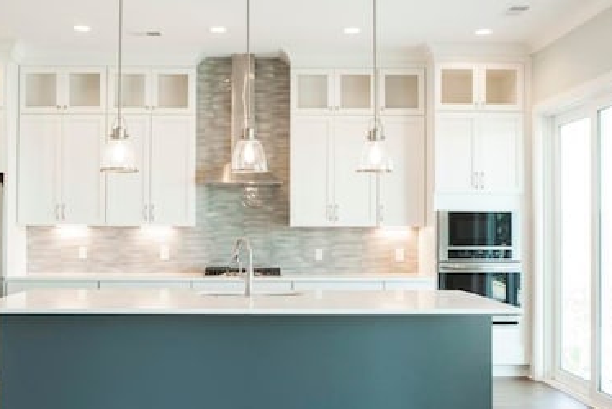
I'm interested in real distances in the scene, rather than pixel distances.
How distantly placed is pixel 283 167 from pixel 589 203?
8.58ft

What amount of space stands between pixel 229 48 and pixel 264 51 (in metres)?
0.32

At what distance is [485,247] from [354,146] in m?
1.42

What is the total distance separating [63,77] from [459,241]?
3.78 metres

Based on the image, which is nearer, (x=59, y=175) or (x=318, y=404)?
(x=318, y=404)

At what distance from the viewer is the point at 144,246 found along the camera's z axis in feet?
20.4

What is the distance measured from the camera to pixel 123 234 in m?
6.23

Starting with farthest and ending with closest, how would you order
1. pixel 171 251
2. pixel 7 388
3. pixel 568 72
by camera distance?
pixel 171 251 > pixel 568 72 > pixel 7 388

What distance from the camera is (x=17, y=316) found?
12.2ft

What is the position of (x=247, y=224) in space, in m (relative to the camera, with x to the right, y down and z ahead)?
(-0.54, 0.19, 6.28)

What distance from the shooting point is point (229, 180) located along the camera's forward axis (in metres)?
5.85

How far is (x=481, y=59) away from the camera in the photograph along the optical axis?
5.93 metres

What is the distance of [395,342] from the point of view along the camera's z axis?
3.87 meters

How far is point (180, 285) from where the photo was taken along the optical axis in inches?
222

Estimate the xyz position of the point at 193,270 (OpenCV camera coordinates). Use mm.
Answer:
(-1046, 618, 6238)

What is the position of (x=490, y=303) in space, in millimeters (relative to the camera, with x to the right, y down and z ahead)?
(1017, 550, 3796)

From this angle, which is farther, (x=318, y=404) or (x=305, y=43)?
(x=305, y=43)

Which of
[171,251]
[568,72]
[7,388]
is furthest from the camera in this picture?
[171,251]

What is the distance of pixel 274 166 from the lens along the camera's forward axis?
6.32 meters

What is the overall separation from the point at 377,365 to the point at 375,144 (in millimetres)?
1284

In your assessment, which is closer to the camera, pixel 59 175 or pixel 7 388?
pixel 7 388

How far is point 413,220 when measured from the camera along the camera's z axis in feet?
19.9

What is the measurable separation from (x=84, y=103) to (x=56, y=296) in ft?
8.83
